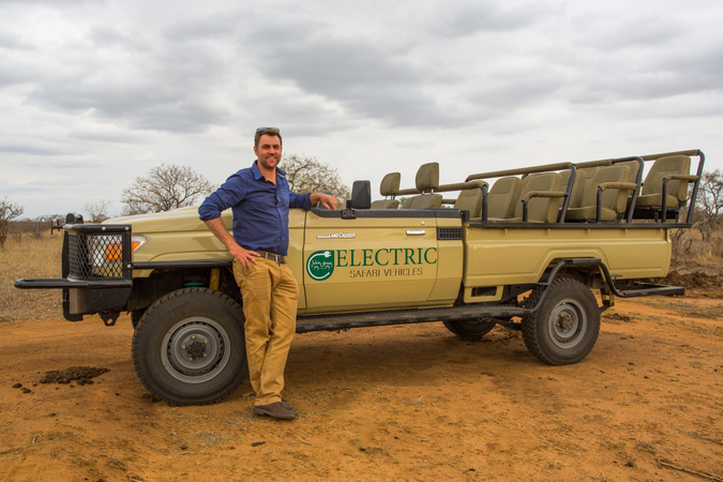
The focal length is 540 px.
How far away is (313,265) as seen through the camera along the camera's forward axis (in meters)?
4.91

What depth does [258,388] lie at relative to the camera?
4477 millimetres

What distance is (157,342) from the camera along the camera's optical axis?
4438 millimetres

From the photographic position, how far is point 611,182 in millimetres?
6289

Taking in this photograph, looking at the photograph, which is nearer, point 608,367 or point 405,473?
point 405,473

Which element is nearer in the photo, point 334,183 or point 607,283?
point 607,283

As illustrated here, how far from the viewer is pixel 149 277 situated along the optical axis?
4.82m

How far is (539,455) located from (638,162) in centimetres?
423

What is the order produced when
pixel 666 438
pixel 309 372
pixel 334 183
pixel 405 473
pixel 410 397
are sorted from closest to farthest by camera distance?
pixel 405 473 < pixel 666 438 < pixel 410 397 < pixel 309 372 < pixel 334 183

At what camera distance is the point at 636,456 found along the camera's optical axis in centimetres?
380

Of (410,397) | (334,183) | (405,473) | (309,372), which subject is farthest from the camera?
(334,183)

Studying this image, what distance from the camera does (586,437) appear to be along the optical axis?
4105 millimetres

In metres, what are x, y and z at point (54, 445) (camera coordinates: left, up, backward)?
(1.96, -1.30, -3.42)

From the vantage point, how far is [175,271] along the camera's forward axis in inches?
193

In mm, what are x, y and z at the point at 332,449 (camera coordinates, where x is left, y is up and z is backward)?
(205, -1474, -3791)

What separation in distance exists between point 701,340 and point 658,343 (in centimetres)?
74

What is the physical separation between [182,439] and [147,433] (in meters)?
0.28

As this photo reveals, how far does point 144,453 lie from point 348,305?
2.22m

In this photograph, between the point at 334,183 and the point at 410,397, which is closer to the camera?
the point at 410,397

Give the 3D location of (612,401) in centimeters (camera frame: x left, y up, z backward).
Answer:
(-232, -148, -496)

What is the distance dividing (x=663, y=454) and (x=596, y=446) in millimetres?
449

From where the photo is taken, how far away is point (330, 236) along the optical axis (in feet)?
16.4

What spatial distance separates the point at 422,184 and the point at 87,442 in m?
4.64
